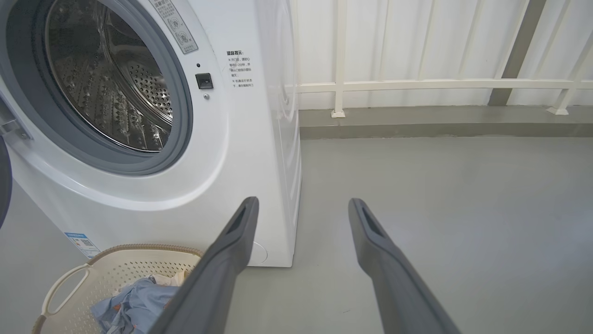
Prompt: Is the camera more than 2000 millimetres away from pixel <311, 210>? Format: JSON
Response: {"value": false}

Prompt: how much further back is pixel <340, 161> compared to pixel <528, 286>
In mm, please. Format: JSON
Response: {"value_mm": 492}

Prompt: How far is pixel <287, 296> from me, looking through this camera, in mm? Format: JSON
Response: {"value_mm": 505}

